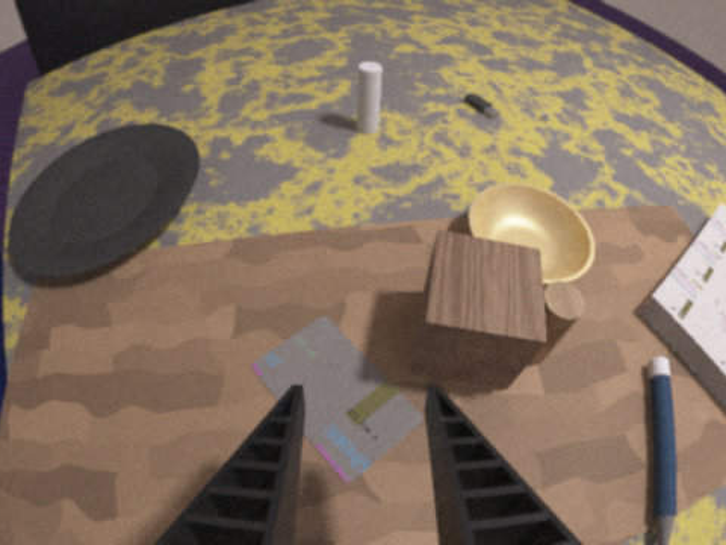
Need to know if the cylinder near 558,315 is further from the camera than the bowl near 536,227. Answer yes or no.
Answer:
no
Does the gap between the lens and the block near 480,311 exceed 13cm? Answer yes or no.
Answer:
yes
how far apart the marker near 663,450 and the cylinder near 558,315
A rough figure will do.
Answer:
11cm
Ranking the card near 339,397 and the plate near 102,199 by distance from the camera, which comes out farther?
Answer:
the plate
Please report the distance between the lens and the marker near 663,450. A rough figure will do.
Answer:
19cm
